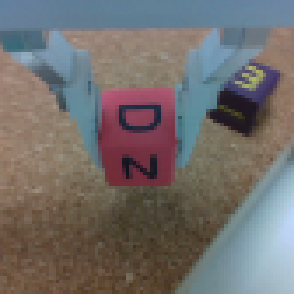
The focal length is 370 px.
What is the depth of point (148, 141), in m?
0.171
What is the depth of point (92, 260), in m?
0.207
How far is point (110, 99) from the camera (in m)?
0.178
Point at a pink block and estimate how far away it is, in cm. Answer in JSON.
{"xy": [138, 141], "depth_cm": 17.1}
